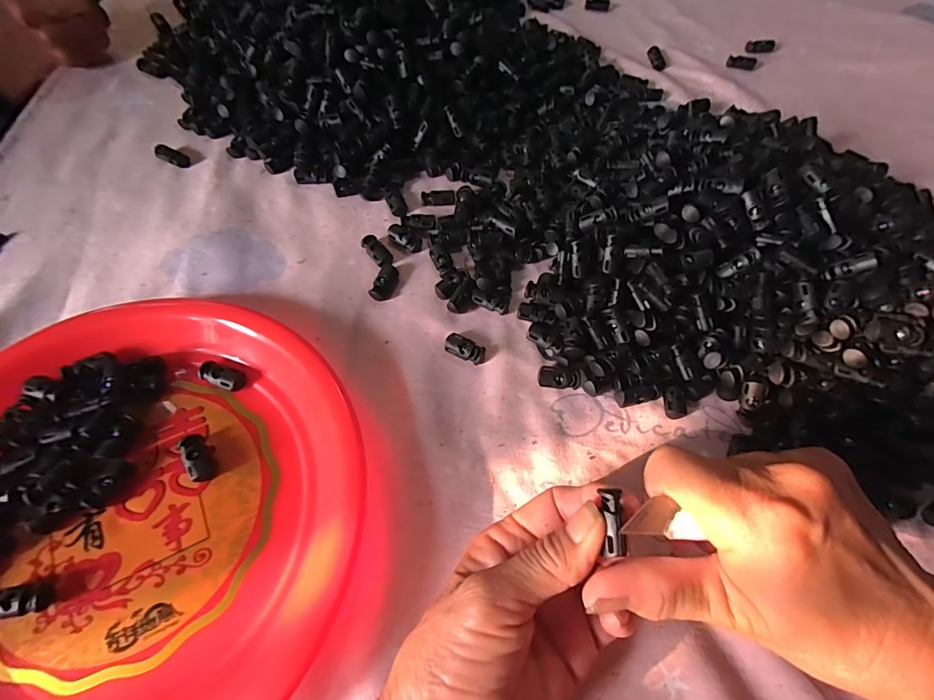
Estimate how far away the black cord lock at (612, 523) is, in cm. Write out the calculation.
Edge pixels: (608, 488), (614, 559)
True size ≈ 3.0 cm
Size in the image = √((614 − 608)² + (559 − 488)²) = 71 px
Focal length ≈ 430 px
Distance = focal length × true size ÷ size in the image = 430 × 3.0 ÷ 71 = 18.2 cm
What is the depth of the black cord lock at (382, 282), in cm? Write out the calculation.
Edge pixels: (394, 265), (376, 301)
True size ≈ 3.0 cm
Size in the image = √((394 − 376)² + (301 − 265)²) = 40 px
Distance = focal length × true size ÷ size in the image = 430 × 3.0 ÷ 40 = 32.2 cm
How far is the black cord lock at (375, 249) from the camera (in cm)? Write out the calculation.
Edge pixels: (366, 235), (391, 264)
True size ≈ 3.0 cm
Size in the image = √((391 − 366)² + (264 − 235)²) = 38 px
Distance = focal length × true size ÷ size in the image = 430 × 3.0 ÷ 38 = 33.9 cm
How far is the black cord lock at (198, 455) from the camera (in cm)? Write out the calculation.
Edge pixels: (192, 434), (205, 481)
True size ≈ 2.9 cm
Size in the image = √((205 − 192)² + (481 − 434)²) = 49 px
Distance = focal length × true size ÷ size in the image = 430 × 2.9 ÷ 49 = 25.4 cm
